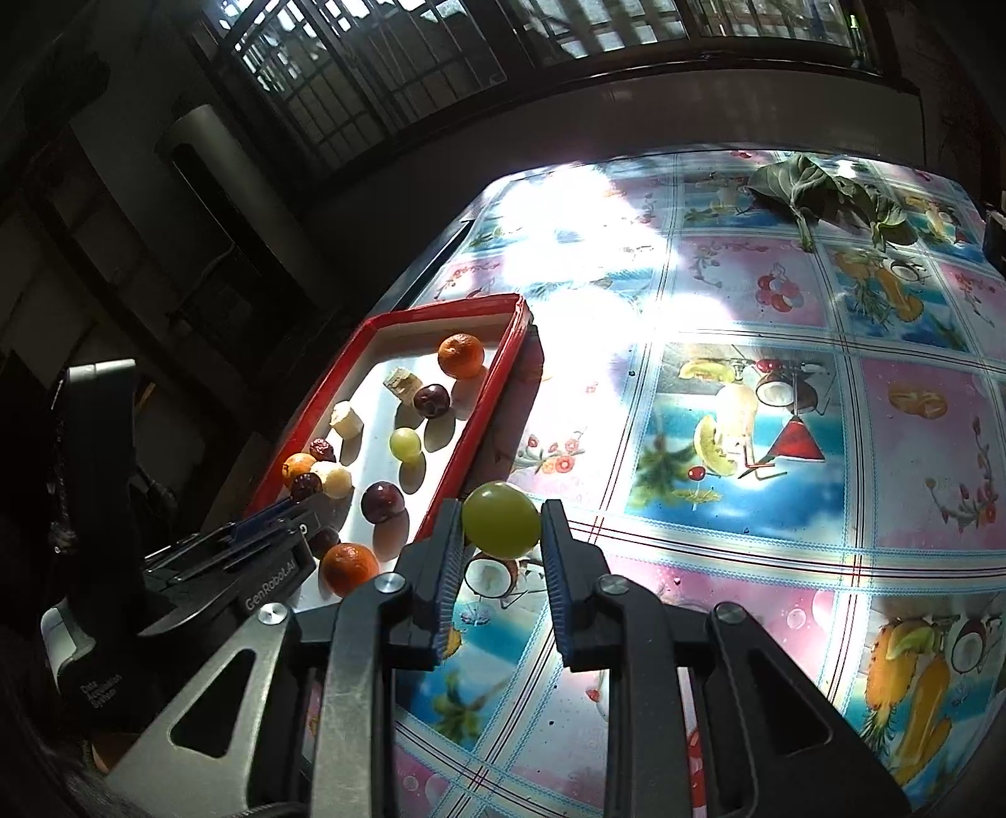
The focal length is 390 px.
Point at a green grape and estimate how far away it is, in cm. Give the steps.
Location: (502, 520)
Endpoints: (469, 495), (533, 547)
Apparent size = sqrt((533 - 469)^2 + (547 - 495)^2) = 82 px
True size ≈ 2.6 cm
Depth = focal length * true size / apparent size = 390 * 2.6 / 82 = 12.4 cm
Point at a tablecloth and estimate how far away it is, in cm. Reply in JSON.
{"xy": [755, 441], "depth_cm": 17.7}
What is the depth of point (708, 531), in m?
0.163
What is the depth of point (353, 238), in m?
1.631
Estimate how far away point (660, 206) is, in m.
0.361
